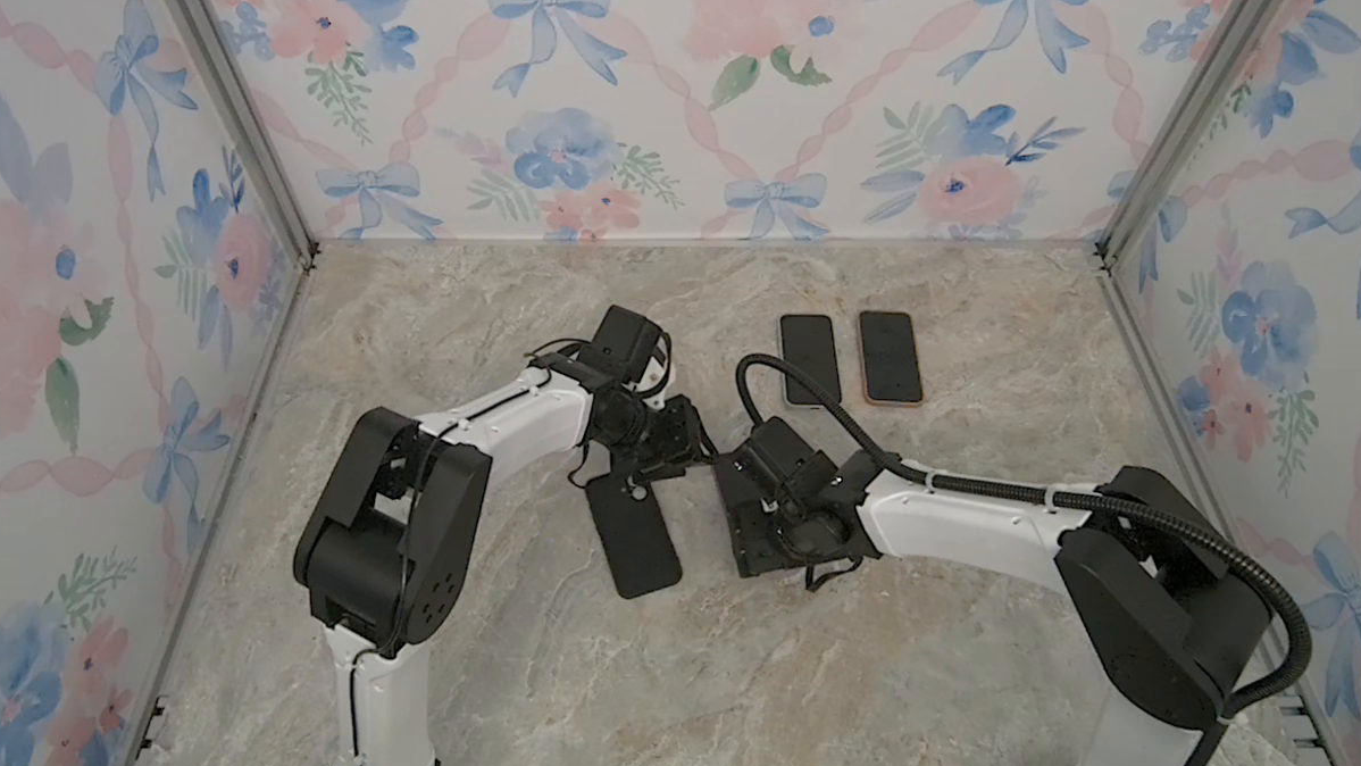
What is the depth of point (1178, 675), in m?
0.472
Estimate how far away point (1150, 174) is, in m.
1.149
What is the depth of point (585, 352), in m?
0.802
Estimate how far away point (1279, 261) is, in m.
0.950
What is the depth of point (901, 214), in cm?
123.6
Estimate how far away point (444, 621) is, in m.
0.530
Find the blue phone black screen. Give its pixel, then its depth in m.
(810, 355), 1.103 m
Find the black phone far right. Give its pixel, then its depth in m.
(891, 374), 1.086 m
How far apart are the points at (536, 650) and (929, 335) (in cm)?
64.2
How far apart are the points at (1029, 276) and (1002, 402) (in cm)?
23.6
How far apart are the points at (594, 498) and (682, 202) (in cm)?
45.6
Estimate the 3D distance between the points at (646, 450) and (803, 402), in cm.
27.8
